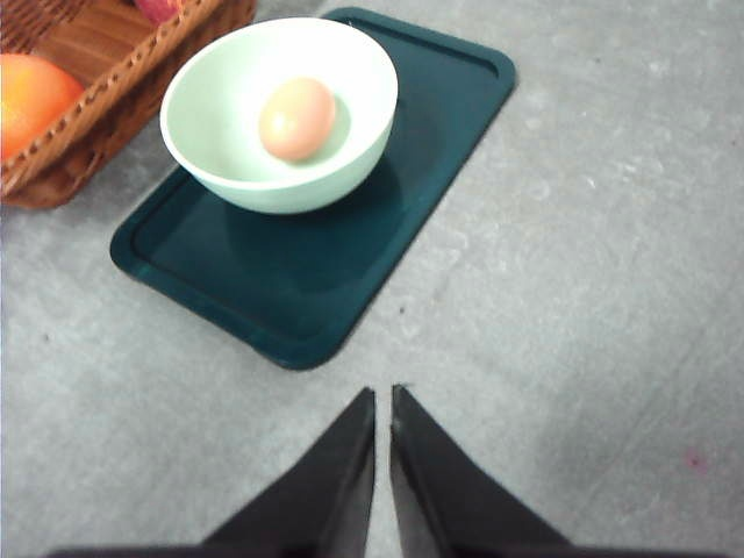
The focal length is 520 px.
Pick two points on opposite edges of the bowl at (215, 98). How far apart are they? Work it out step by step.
Physical size ≈ 12.5 cm
Opposite edges: (161, 115), (393, 115)
Size in the image = 393 − 161 = 232 px
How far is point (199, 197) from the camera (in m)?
0.342
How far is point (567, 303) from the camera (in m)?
0.289
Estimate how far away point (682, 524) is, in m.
0.234
